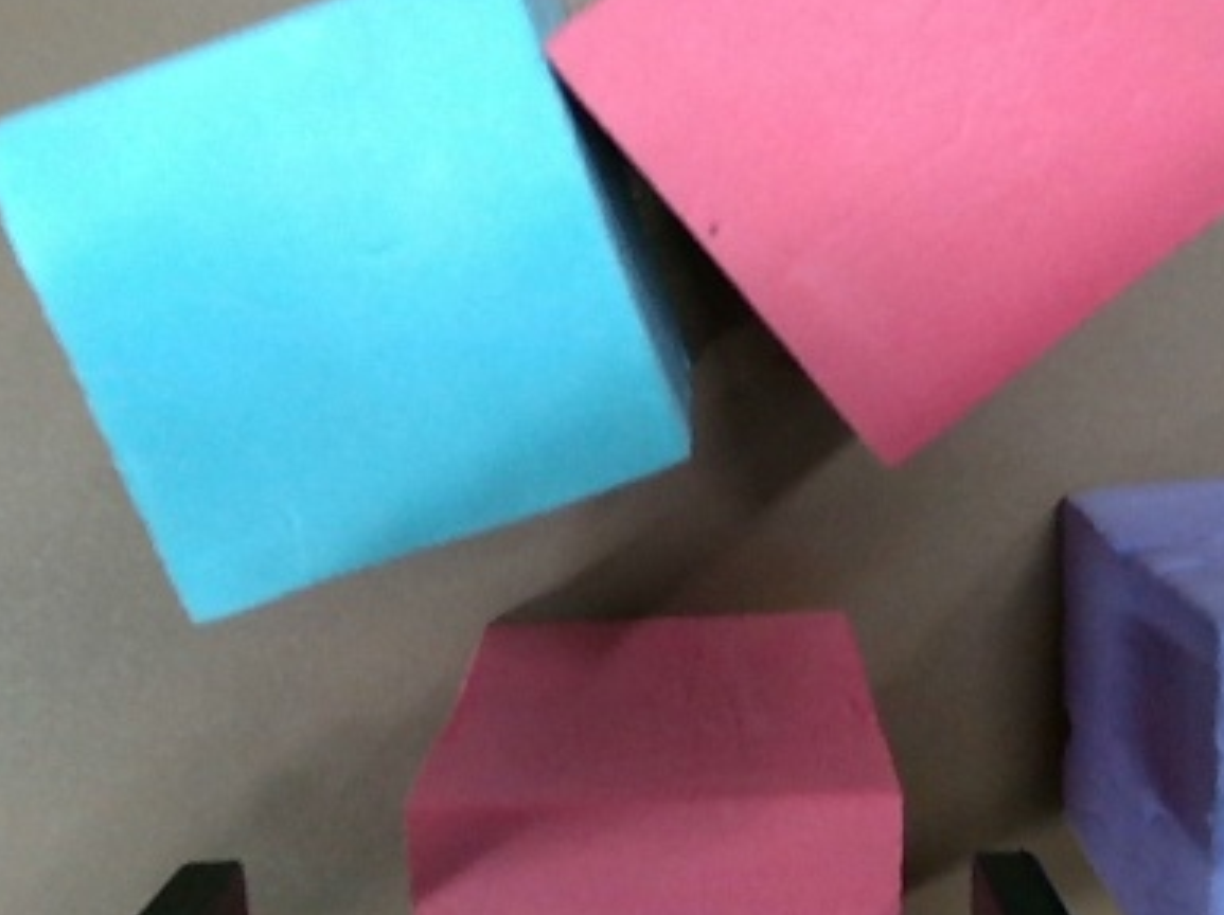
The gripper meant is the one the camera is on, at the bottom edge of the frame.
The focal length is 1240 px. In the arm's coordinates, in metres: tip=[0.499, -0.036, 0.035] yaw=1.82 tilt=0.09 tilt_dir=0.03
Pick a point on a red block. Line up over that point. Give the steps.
Red block: pixel (656, 818)
Where the gripper would land: (613, 871)
Error right in the picture: about 0.008 m
Error up in the picture: about 0.019 m
Picture right, in the arm's axes = (cos(yaw), sin(yaw)) = (cos(1.82), sin(1.82)) = (-0.247, 0.969)
Picture up, in the arm's axes = (-sin(yaw), cos(yaw)) = (-0.969, -0.247)
Move = error right * picture right + error up * picture up = 0.008 * (-0.247, 0.969) + 0.019 * (-0.969, -0.247) = (-0.020, 0.003) m
New position = tip + move = (0.499, -0.036) + (-0.020, 0.003) = (0.479, -0.033) m
Length of the move = sqrt((-0.020)^2 + 0.003^2) = 0.02022 m
Already lined up (within 0.02 m)? 0.02022 >= 0.02, so no
